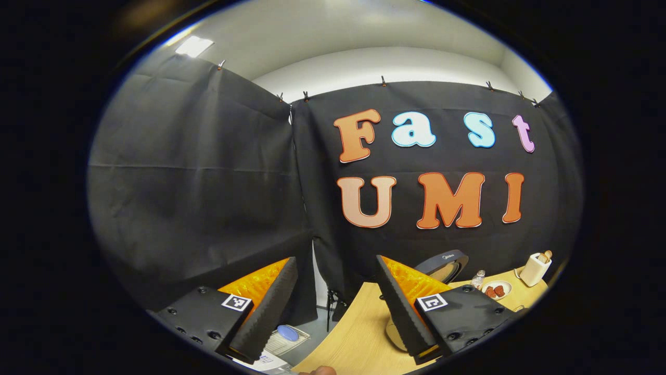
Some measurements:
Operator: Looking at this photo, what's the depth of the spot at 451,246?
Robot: 23.9 inches
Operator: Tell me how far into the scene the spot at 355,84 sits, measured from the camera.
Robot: 32.9 inches
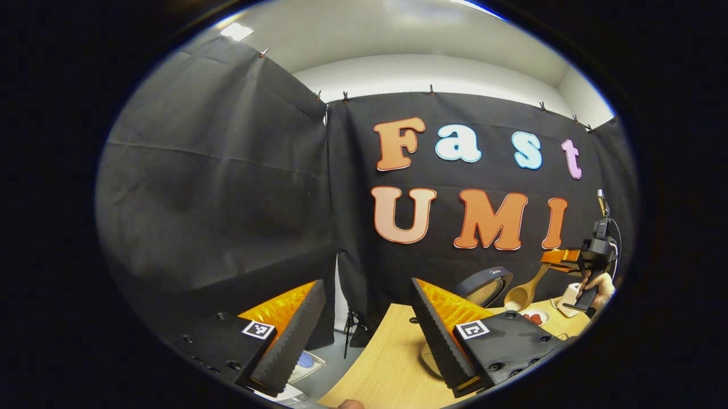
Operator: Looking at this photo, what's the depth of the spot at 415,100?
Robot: 31.2 inches
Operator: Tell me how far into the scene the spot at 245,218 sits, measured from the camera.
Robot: 18.3 inches
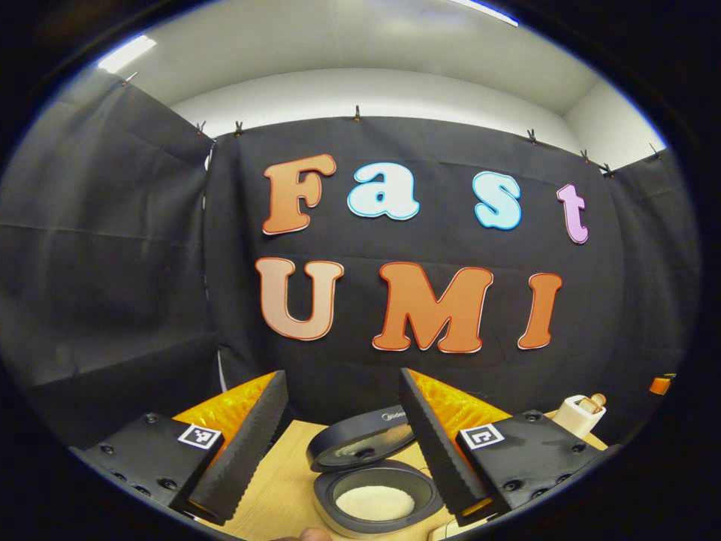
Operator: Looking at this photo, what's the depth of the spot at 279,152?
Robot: 28.7 inches
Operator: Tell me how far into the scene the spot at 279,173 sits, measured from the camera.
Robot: 28.2 inches
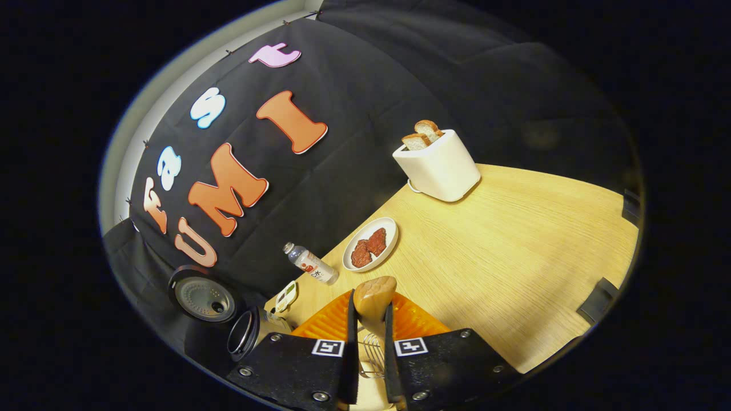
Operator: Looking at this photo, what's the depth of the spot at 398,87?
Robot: 21.7 inches
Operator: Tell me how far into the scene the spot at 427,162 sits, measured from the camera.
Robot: 13.8 inches
